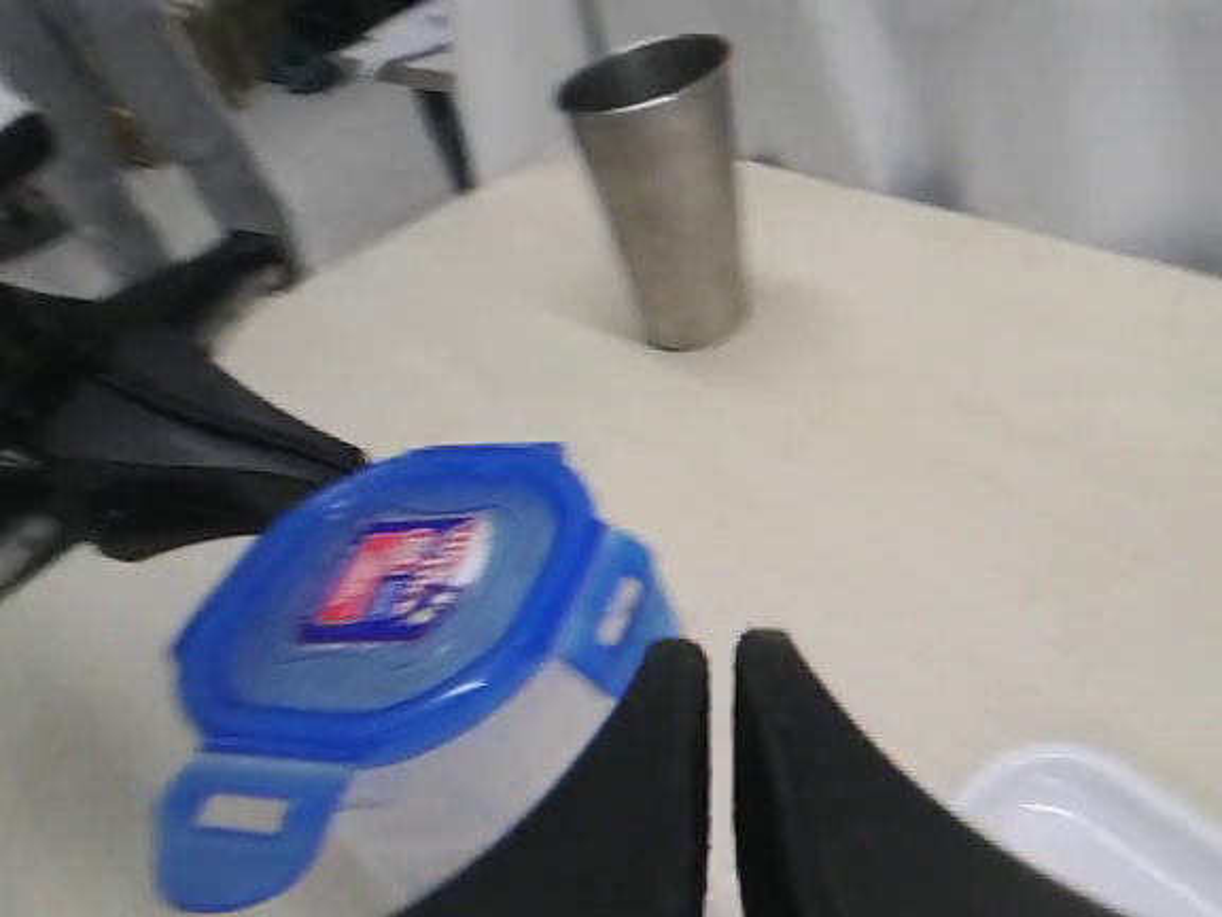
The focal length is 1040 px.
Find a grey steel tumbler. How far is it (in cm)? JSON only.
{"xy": [648, 111], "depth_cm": 47.9}
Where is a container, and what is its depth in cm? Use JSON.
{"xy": [427, 637], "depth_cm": 20.1}
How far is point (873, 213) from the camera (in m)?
0.647
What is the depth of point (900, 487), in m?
0.459
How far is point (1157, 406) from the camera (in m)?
0.458
